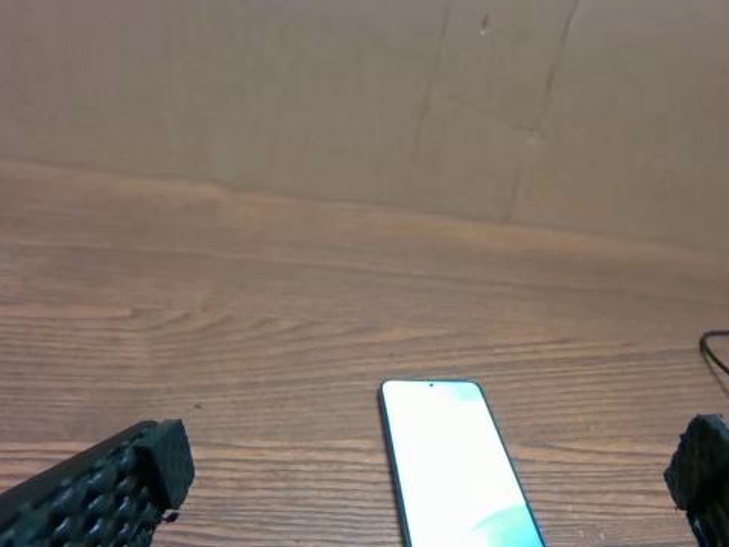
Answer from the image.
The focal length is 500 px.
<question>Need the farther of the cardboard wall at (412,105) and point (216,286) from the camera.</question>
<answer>I'd go with the cardboard wall at (412,105).</answer>
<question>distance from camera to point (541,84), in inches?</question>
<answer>23 in.</answer>
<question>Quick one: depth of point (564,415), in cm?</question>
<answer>I'd estimate 35 cm.</answer>
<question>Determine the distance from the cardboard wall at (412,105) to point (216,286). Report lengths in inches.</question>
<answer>I'd say 12 in.</answer>
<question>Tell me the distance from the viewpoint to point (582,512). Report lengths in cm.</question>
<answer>Close to 28 cm.</answer>
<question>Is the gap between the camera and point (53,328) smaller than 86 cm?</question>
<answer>Yes</answer>
